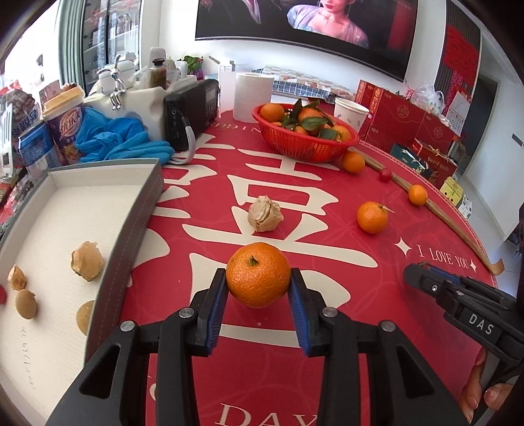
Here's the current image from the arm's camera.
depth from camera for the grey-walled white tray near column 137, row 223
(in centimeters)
14.3 centimeters
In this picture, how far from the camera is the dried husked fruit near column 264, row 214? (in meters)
0.161 meters
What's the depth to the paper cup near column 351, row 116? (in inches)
11.8 inches
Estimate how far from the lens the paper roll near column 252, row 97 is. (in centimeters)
32.5 centimeters
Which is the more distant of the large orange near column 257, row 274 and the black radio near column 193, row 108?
The black radio
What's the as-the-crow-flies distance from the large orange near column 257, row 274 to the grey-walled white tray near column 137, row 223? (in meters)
0.111 meters
